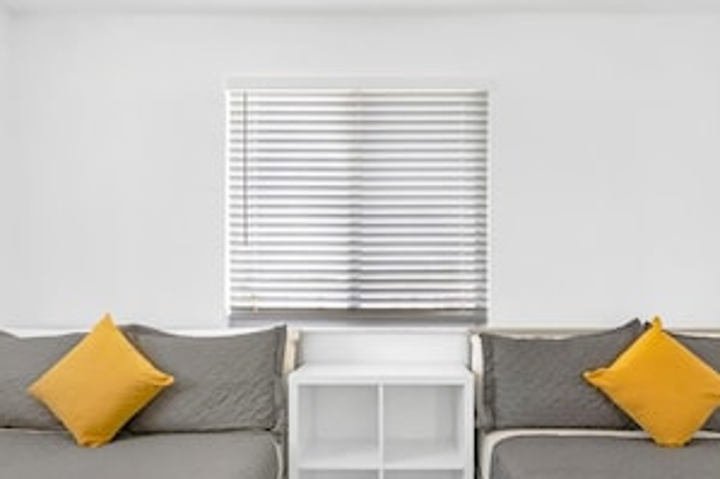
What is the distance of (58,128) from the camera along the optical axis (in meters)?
3.49

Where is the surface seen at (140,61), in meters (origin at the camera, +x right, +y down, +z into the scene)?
(-1.00, -0.80, 3.47)

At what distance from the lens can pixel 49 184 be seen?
347cm

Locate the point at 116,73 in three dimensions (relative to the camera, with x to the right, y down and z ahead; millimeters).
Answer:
(-1110, -750, 3482)

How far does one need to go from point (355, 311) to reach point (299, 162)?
29.2 inches

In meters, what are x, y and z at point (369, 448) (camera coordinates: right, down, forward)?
(0.05, 0.90, 3.00)

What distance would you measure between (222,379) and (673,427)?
1694 millimetres

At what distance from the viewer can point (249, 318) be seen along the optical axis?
336 cm

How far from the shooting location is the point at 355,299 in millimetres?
3327

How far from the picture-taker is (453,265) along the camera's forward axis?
3.33m

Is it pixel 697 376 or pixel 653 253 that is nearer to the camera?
pixel 697 376

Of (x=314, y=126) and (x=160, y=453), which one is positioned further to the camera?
(x=314, y=126)

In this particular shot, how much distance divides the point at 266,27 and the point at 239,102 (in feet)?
1.18

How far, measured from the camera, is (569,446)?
7.82ft

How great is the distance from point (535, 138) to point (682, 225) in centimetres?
79

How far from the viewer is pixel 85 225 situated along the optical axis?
3437 millimetres

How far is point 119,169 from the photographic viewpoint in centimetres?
345

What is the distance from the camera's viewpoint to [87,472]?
82.3 inches

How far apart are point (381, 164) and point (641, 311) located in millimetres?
1388

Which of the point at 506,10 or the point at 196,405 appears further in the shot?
the point at 506,10

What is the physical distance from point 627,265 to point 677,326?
1.19 feet
